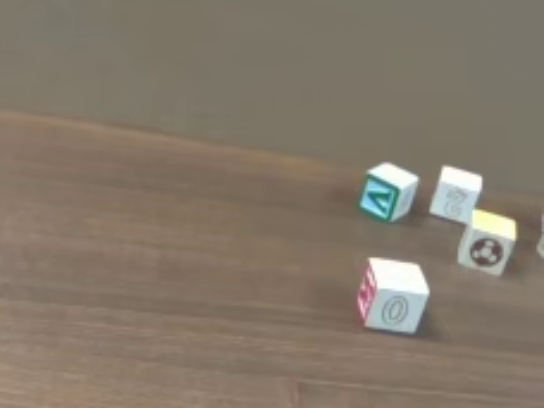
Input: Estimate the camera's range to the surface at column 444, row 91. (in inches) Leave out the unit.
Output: 24.5
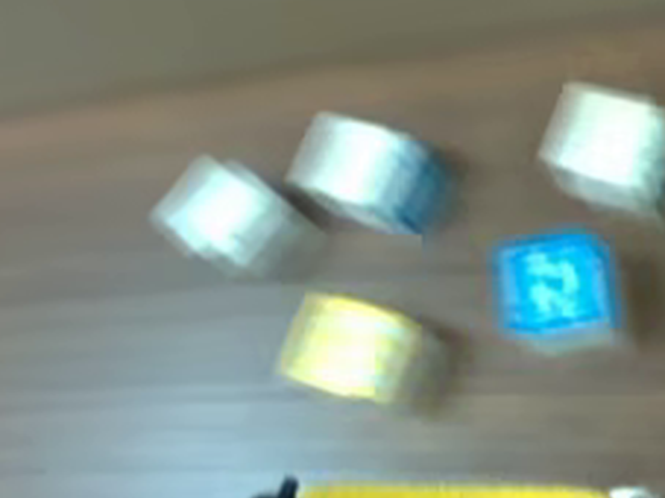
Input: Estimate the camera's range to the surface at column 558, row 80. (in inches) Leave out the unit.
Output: 14.6
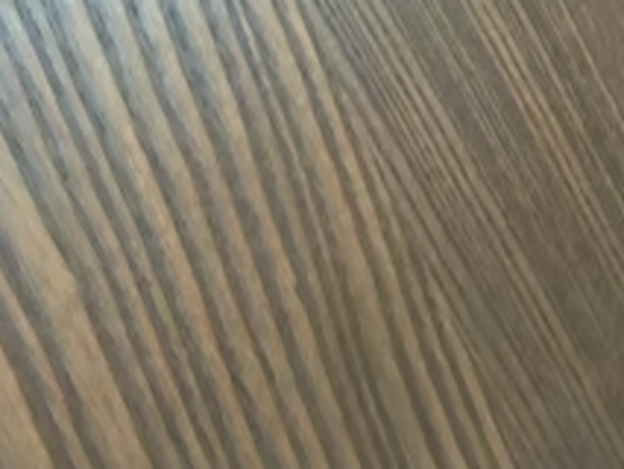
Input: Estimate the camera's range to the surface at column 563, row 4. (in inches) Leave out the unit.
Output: 8.7
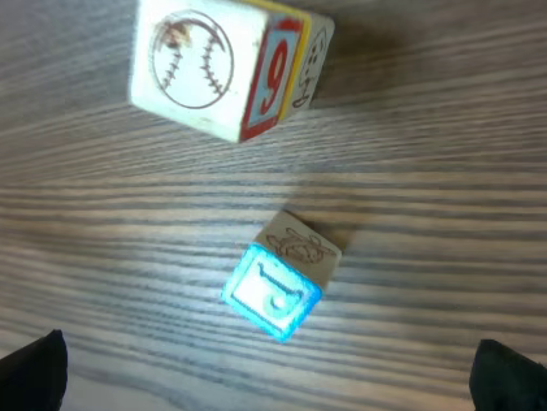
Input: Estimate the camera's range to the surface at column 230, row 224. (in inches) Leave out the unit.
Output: 7.0
